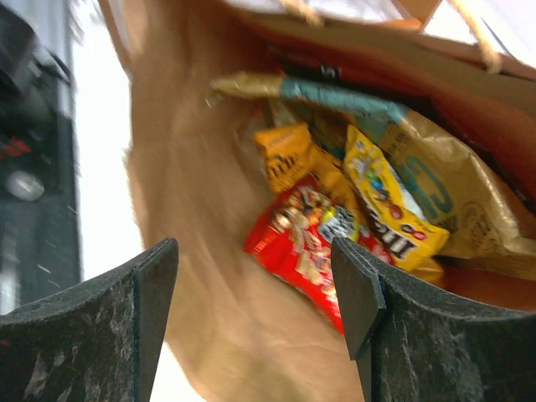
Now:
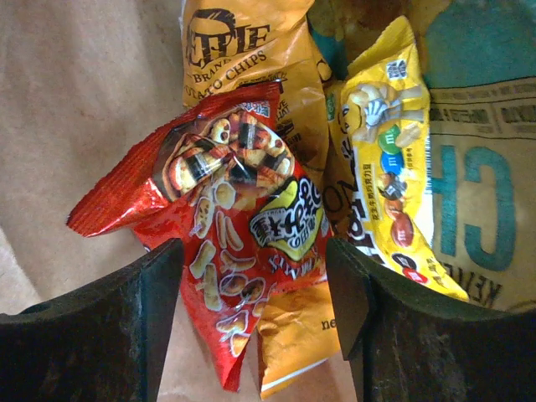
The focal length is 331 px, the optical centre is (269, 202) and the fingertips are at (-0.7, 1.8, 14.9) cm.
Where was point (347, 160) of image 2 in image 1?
[359, 194]
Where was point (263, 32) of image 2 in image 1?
[295, 156]
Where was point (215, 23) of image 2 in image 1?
[274, 160]
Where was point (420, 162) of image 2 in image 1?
[390, 178]
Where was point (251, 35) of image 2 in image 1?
[291, 160]
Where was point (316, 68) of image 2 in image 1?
[331, 162]
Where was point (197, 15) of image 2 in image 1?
[266, 159]
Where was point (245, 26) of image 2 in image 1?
[286, 157]
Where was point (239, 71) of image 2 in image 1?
[292, 176]
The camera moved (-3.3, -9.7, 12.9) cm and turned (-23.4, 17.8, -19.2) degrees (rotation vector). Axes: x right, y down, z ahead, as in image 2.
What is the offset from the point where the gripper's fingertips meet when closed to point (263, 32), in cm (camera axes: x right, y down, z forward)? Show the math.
Same point in image 1: (295, 156)
Lens distortion: small
With the camera's turn undone = (295, 156) rotated by (23.4, -17.8, 19.2) degrees = (229, -5)
Parallax in y = -5 - 32 = -37 px
Pixels from centre = -5 - 202 = -207 px
Depth = (focal length * move down - pixels from centre * move ahead) / parallax = (331 * (-9.7) - (-207) * 12.9) / (-37) = (-3210.7 - (-2670.3)) / (-37) = -540.4 / (-37) = 14.6 cm
Right of the camera = (x - centre x) * depth / focal length = (263 - 269) * 14.6 / 331 = -0.3 cm
Down from the camera = (y - centre y) * depth / focal length = (32 - 202) * 14.6 / 331 = -7.5 cm
From the fingertips = (right, down, depth) - fingertips = (-0.3, -7.5, 14.6) - (-0.7, 1.8, 14.9) = (0.4, -9.3, -0.3) cm
Would closing now pinch that exact spot? no
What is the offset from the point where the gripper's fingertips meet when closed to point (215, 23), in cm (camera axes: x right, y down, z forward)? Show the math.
Same point in image 1: (274, 160)
Lens distortion: small
With the camera's turn undone = (274, 160) rotated by (23.4, -17.8, 19.2) degrees = (204, -12)
Parallax in y = -12 - 23 = -35 px
Pixels from centre = -12 - 202 = -214 px
Depth = (focal length * move down - pixels from centre * move ahead) / parallax = (331 * (-9.7) - (-214) * 12.9) / (-35) = (-3210.7 - (-2760.6)) / (-35) = -450.1 / (-35) = 12.9 cm
Right of the camera = (x - centre x) * depth / focal length = (215 - 269) * 12.9 / 331 = -2.1 cm
Down from the camera = (y - centre y) * depth / focal length = (23 - 202) * 12.9 / 331 = -7.0 cm
From the fingertips = (right, down, depth) - fingertips = (-2.1, -7.0, 12.9) - (-0.7, 1.8, 14.9) = (-1.4, -8.8, -2.0) cm
Would closing now pinch that exact spot? no
